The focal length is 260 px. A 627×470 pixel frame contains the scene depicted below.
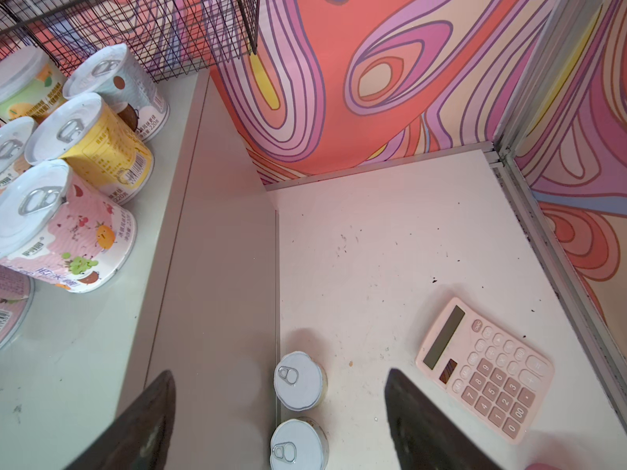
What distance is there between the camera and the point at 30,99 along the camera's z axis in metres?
0.21

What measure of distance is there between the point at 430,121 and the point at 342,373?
500mm

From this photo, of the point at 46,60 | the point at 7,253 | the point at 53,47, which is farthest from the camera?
the point at 53,47

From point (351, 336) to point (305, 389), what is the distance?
12.3 cm

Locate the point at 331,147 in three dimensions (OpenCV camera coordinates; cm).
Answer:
(3.7, -19.1, 62.3)

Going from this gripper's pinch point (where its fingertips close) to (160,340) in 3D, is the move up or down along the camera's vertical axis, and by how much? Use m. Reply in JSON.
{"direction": "down", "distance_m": 0.024}

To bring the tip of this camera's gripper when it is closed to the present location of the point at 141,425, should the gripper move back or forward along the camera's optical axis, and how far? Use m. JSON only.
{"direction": "back", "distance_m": 0.028}

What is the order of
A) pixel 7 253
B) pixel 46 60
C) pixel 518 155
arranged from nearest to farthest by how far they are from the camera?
pixel 7 253, pixel 46 60, pixel 518 155

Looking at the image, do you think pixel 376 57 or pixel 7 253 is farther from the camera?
pixel 376 57

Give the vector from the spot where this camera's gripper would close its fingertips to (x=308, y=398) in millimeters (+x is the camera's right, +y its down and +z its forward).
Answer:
(5, 173, 293)

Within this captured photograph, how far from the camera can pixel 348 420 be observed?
0.42m

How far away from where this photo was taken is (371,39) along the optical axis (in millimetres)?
456

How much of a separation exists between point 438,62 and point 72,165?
56.0 cm

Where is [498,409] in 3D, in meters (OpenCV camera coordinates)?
(0.241, 0.216, 0.390)

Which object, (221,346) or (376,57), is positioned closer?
(221,346)

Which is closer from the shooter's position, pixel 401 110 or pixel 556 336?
pixel 556 336

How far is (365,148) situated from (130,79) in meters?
0.50

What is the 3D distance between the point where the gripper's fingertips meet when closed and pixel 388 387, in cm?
4.1

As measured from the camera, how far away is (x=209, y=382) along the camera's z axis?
24.0 centimetres

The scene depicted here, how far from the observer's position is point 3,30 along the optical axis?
0.33m

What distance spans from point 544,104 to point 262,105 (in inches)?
20.20

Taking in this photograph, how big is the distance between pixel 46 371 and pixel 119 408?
0.240 feet

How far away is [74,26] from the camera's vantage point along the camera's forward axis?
38.0 centimetres

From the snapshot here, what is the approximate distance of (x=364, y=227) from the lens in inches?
22.51

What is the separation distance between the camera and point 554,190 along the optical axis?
1.772 ft

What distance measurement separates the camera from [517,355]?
1.357 feet

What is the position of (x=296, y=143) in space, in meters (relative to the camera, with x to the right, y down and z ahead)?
(-0.045, -0.198, 0.607)
